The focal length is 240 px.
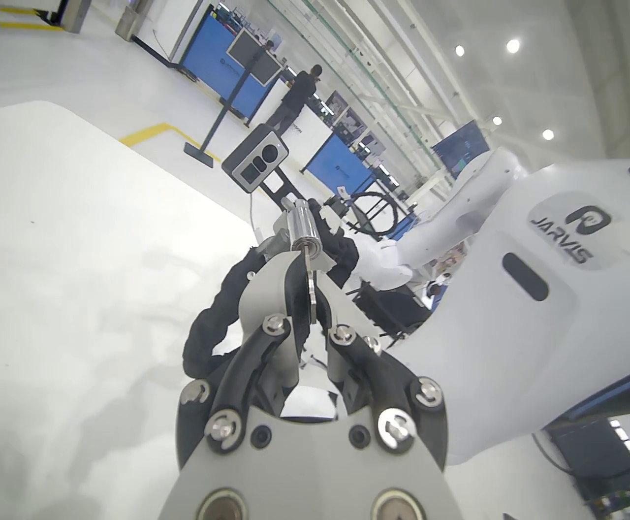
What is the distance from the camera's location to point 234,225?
0.655 metres

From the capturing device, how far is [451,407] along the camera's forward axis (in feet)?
1.027

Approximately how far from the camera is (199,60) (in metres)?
3.244

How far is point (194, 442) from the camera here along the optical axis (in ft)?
0.200

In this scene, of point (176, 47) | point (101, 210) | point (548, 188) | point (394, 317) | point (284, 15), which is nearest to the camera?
point (548, 188)

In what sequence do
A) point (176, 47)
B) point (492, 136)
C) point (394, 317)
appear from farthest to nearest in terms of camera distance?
point (492, 136)
point (176, 47)
point (394, 317)

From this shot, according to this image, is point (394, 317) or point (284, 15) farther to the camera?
point (284, 15)

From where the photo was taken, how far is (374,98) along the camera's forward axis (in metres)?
5.338

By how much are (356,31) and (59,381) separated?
661.1cm

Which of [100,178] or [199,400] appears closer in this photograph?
[199,400]

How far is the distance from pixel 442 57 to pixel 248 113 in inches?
144.87

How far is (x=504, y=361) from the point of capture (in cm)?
26.7

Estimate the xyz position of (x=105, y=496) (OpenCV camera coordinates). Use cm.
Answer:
(-19.9, 21.7, 19.7)

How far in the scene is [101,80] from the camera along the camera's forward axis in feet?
6.294

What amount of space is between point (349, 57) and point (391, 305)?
5.669 metres

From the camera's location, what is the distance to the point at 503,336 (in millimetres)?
271

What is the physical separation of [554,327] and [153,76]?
416.2 centimetres

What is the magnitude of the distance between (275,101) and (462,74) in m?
3.689

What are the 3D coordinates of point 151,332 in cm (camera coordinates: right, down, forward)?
(-23.2, 8.8, 33.2)

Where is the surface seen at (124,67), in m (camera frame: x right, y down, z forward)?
(-2.057, -2.241, 2.354)

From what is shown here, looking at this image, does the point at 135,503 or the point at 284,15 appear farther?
the point at 284,15

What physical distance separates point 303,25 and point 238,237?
6.062 meters

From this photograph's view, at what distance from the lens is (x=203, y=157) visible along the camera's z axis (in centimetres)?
231.2
